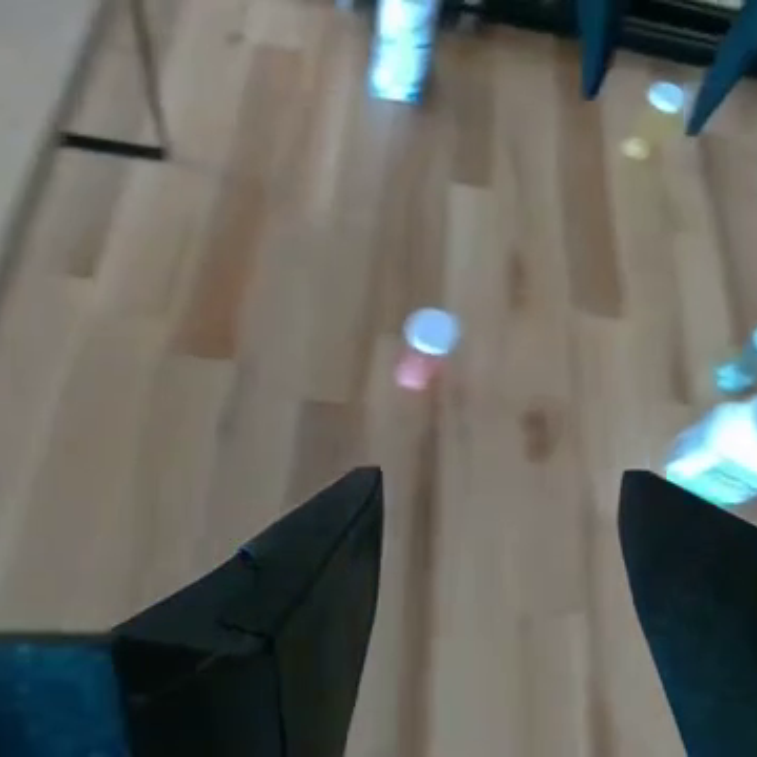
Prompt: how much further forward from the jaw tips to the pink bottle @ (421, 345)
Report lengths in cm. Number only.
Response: 27.3

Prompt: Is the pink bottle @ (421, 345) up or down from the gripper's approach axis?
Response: down

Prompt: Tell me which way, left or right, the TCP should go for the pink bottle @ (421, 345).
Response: left

